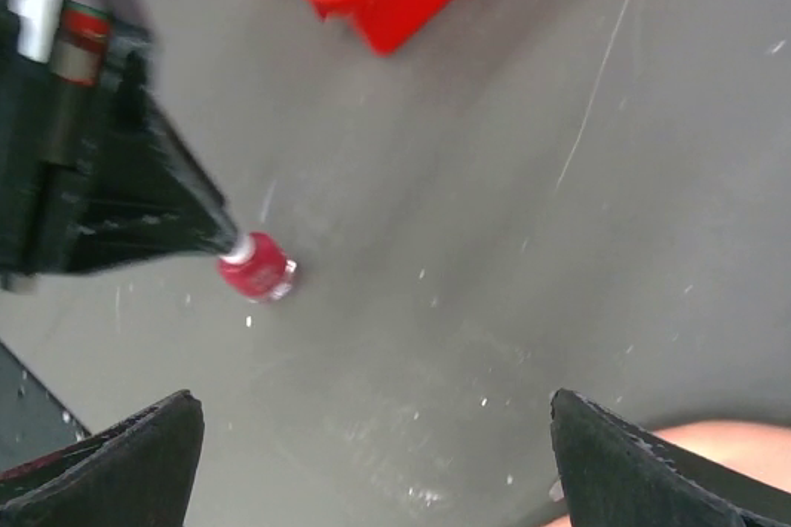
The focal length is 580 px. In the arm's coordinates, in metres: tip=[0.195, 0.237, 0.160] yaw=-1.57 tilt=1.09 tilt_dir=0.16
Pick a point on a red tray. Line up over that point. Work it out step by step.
Red tray: at (380, 3)
Spot straight below the gripper: (465, 421)
Gap right in the picture ≈ -0.029 m
Gap up in the picture ≈ 0.199 m
Picture right, in the arm's axes = (cos(yaw), sin(yaw)) = (cos(-1.57), sin(-1.57)) = (0.001, -1.000)
Picture up, in the arm's axes = (-sin(yaw), cos(yaw)) = (1.000, 0.001)
Move = gap right * picture right + gap up * picture up = -0.029 * (0.001, -1.000) + 0.199 * (1.000, 0.001) = (0.199, 0.029) m
New position = tip + move = (0.195, 0.237) + (0.199, 0.029) = (0.394, 0.266) m
Distance to move = sqrt(0.199^2 + 0.029^2) = 0.201 m
Lined up before the move (within 0.02 m)? 0.201 >= 0.02, so no
